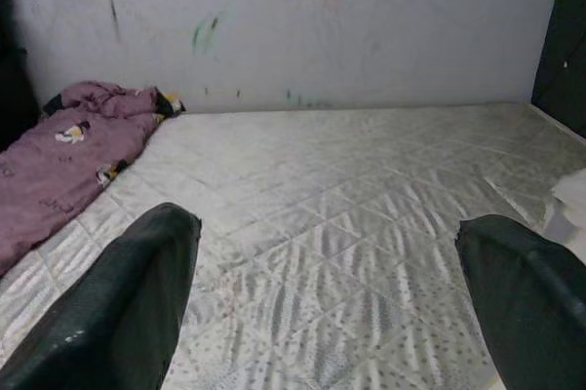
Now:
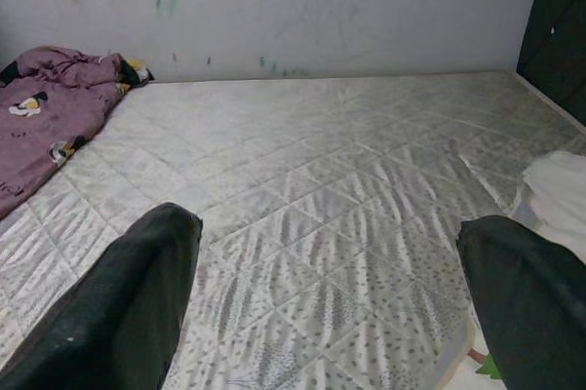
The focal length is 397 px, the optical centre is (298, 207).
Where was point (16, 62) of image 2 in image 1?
[60, 95]
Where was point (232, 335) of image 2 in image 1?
[285, 337]
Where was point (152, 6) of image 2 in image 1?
[188, 44]
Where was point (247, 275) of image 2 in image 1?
[293, 284]
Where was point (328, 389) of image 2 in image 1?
[382, 386]
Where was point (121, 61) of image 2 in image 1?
[157, 94]
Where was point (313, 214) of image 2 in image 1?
[350, 229]
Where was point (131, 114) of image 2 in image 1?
[167, 141]
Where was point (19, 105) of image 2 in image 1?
[65, 133]
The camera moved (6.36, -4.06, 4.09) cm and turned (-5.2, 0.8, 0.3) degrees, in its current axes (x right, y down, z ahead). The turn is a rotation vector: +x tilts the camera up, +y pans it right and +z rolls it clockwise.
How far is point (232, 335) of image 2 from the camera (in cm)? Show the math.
Match in image 1: (285, 337)
Lens distortion: small
With the camera's turn undone = (285, 337) rotated by (5.2, -0.8, -0.3) degrees = (280, 298)
Parallax in x = 280 − 232 = 48 px
Pixels from centre = 280 − 298 = -18 px
Depth = (focal length × move right − pixels from centre × move ahead) ÷ parallax = (397 × 6.36 − (-18) × 4.09) ÷ 48 = (2524.92 − (-73.62)) ÷ 48 = 2598.54 ÷ 48 = 54.1 cm
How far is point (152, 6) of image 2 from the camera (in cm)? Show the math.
Match in image 1: (188, 44)
Lens distortion: small
With the camera's turn undone = (188, 44) rotated by (5.2, -0.8, -0.3) degrees = (176, 0)
Parallax in x = 176 − 152 = 24 px
Pixels from centre = 176 − 298 = -122 px
Depth = (focal length × move right − pixels from centre × move ahead) ÷ parallax = (397 × 6.36 − (-122) × 4.09) ÷ 24 = (2524.92 − (-498.98)) ÷ 24 = 3023.9 ÷ 24 = 126.0 cm
